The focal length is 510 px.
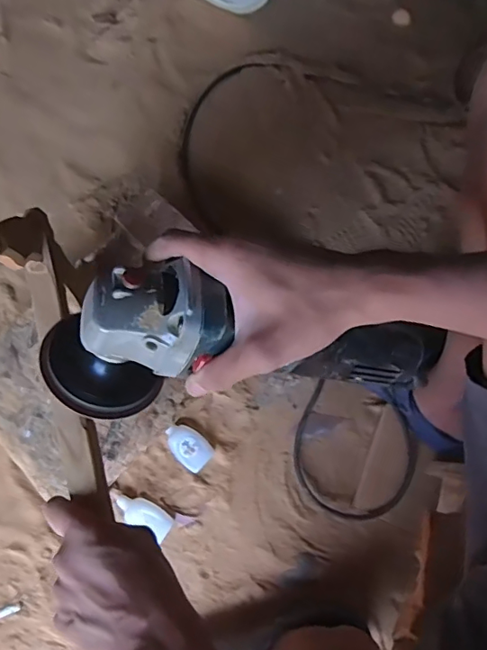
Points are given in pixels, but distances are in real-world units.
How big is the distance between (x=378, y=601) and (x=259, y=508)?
18.5 centimetres

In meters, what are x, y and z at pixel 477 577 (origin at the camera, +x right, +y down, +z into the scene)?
(0.187, 0.204, 0.430)

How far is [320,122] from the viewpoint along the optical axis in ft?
2.803

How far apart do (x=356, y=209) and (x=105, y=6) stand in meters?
0.545

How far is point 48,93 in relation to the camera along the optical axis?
828mm

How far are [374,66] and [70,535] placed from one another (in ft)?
2.791

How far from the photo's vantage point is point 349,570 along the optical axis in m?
0.668

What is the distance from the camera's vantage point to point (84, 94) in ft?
2.725

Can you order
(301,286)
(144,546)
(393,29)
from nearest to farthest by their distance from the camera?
(301,286)
(144,546)
(393,29)

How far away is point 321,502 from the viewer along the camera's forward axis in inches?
26.71

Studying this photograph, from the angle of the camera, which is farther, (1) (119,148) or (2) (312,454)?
(1) (119,148)

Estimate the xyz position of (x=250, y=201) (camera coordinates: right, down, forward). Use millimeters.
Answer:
(9, -189, 801)

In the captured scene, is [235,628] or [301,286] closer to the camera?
[301,286]

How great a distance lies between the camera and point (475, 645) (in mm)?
394

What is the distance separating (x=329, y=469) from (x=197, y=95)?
61.0 cm

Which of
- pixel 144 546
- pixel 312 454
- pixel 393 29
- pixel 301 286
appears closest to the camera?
pixel 301 286

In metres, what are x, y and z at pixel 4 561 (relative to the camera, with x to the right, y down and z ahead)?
(-0.315, 0.312, 0.642)

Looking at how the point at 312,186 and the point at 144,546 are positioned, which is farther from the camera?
the point at 312,186

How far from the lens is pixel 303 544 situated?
676 mm

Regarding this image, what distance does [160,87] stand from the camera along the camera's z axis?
837 mm

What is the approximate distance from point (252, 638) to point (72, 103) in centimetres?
82.1

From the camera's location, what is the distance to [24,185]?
796mm

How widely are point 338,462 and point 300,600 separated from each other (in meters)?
0.181
